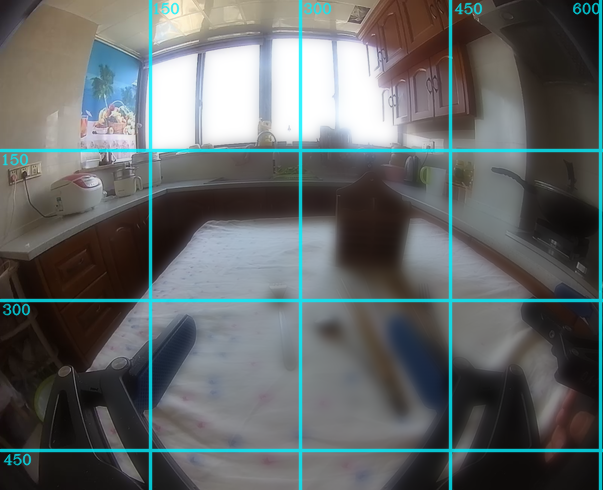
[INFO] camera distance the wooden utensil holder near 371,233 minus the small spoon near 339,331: 0.145 m
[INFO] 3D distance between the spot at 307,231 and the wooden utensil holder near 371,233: 0.253 m
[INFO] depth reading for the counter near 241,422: 0.163 m
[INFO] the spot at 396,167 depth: 1.606 m
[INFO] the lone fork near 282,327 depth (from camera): 0.294 m
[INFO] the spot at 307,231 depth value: 0.658 m
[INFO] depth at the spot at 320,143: 1.706 m
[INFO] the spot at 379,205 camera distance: 0.459 m
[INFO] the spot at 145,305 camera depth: 0.320 m
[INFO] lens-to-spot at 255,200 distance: 1.467 m
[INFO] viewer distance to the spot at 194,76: 1.720 m
